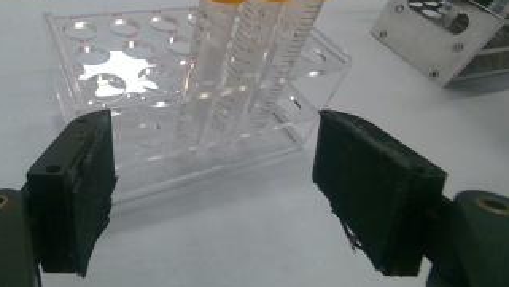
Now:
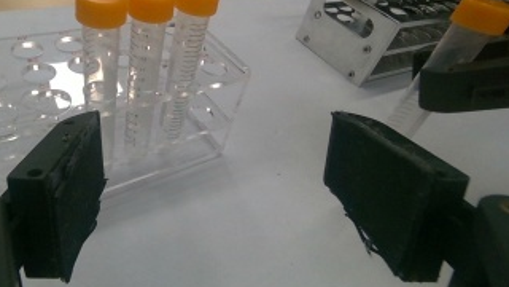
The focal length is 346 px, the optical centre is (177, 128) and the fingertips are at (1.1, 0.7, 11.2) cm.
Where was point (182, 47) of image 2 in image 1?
[290, 29]
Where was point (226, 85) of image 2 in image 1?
[324, 74]
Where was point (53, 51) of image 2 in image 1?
[148, 29]
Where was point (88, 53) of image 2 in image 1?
[202, 29]
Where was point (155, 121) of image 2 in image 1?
[245, 108]
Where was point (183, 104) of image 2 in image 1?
[278, 91]
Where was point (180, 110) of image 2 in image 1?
[274, 98]
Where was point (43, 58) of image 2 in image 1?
[140, 35]
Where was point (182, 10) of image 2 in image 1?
out of view
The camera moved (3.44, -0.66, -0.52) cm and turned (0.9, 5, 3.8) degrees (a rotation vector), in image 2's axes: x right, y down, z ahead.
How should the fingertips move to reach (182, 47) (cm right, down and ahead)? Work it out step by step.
Match in image 1: (290, 29)
Lens distortion: small
Without the rotation = (290, 29) rotated by (-0.9, -5, -3.8) degrees = (251, 31)
Shift in x = 251 − 182 = 69 px
Pixels from centre = 251 − 177 = 74 px
Depth = (focal length × move right − pixels from centre × move ahead) ÷ shift = (346 × 3.44 − 74 × (-0.52)) ÷ 69 = (1190.24 − (-38.48)) ÷ 69 = 1228.72 ÷ 69 = 17.8 cm
Right of the camera = (x − centre x) × depth ÷ focal length = (182 − 177) × 17.8 ÷ 346 = 0.3 cm
Down from the camera = (y − centre y) × depth ÷ focal length = (47 − 128) × 17.8 ÷ 346 = -4.2 cm
Offset = (right, down, depth) − fingertips = (0.3, -4.2, 17.8) − (1.1, 0.7, 11.2) = (-0.8, -4.9, 6.6) cm
Between the fingers? no
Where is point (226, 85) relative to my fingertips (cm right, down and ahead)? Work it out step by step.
Match in image 1: (324, 74)
Lens distortion: small
Without the rotation = (324, 74) rotated by (-0.9, -5, -3.8) degrees = (286, 73)
Shift in x = 286 − 226 = 60 px
Pixels from centre = 286 − 177 = 109 px
Depth = (focal length × move right − pixels from centre × move ahead) ÷ shift = (346 × 3.44 − 109 × (-0.52)) ÷ 60 = (1190.24 − (-56.68)) ÷ 60 = 1246.92 ÷ 60 = 20.8 cm
Right of the camera = (x − centre x) × depth ÷ focal length = (226 − 177) × 20.8 ÷ 346 = 2.9 cm
Down from the camera = (y − centre y) × depth ÷ focal length = (85 − 128) × 20.8 ÷ 346 = -2.6 cm
Offset = (right, down, depth) − fingertips = (2.9, -2.6, 20.8) − (1.1, 0.7, 11.2) = (1.8, -3.3, 9.6) cm
Between the fingers? no
